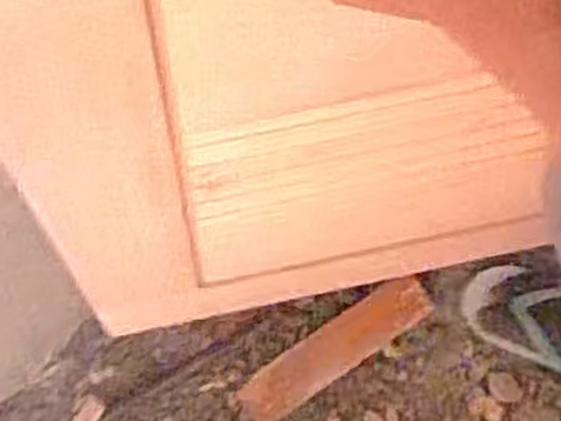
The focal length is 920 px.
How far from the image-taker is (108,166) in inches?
26.53

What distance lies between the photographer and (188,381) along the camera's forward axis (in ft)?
3.902

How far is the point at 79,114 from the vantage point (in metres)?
0.586

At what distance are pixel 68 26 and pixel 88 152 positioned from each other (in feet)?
0.492

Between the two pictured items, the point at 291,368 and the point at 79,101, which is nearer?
the point at 79,101

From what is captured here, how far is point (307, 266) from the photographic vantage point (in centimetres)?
104.3

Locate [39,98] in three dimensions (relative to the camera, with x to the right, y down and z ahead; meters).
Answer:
(-0.145, -0.068, 0.552)

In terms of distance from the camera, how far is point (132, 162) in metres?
0.682

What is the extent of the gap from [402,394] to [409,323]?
0.092m

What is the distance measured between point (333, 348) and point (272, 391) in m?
0.097

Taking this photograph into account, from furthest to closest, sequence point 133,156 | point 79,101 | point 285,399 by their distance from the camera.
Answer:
point 285,399
point 133,156
point 79,101

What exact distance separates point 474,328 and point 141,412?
44.5 cm

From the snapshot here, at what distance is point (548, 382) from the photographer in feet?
3.875

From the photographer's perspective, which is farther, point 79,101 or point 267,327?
point 267,327

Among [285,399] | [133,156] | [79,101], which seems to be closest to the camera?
[79,101]

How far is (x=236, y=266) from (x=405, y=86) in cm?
40.1

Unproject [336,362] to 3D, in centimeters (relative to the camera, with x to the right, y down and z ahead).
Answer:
(7.3, 19.6, 118.9)

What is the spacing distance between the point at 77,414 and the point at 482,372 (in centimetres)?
52.2

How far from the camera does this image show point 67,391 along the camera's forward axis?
117.1cm

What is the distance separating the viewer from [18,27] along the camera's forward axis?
1.604 ft

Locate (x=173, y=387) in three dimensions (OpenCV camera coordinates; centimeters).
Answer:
(-13.9, 22.9, 118.8)

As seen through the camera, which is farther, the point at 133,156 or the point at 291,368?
the point at 291,368

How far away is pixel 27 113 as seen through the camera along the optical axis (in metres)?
0.562
